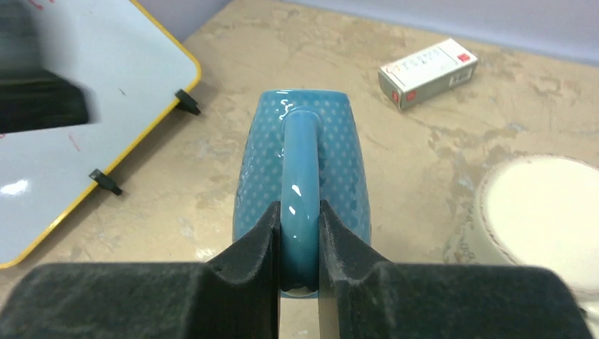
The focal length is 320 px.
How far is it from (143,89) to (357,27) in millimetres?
347

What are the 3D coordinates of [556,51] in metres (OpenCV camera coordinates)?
(0.357, -0.164, 0.436)

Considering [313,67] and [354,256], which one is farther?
[313,67]

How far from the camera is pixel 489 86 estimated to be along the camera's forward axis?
0.412 m

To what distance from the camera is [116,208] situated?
40.4 centimetres

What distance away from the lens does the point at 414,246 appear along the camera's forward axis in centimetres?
31.4

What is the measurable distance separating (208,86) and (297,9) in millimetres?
234

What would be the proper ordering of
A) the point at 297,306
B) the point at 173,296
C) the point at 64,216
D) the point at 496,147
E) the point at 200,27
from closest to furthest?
the point at 173,296 → the point at 297,306 → the point at 496,147 → the point at 64,216 → the point at 200,27

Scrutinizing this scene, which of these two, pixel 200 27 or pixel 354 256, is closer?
pixel 354 256

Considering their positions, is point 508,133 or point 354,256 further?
point 508,133

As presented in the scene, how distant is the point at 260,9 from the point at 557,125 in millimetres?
519

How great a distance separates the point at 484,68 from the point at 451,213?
0.762 feet

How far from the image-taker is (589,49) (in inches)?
16.44

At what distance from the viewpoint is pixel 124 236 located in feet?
1.240

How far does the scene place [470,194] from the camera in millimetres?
334

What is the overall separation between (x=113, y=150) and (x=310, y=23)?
0.380 meters

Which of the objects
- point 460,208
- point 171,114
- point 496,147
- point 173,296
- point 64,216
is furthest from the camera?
point 171,114

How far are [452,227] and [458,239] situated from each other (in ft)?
0.233

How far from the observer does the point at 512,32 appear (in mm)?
453

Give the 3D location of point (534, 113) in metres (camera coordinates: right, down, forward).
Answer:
(0.283, -0.068, 0.378)

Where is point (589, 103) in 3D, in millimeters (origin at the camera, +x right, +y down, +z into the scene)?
(345, -79, 373)

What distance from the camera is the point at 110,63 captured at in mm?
409

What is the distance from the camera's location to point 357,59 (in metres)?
0.486
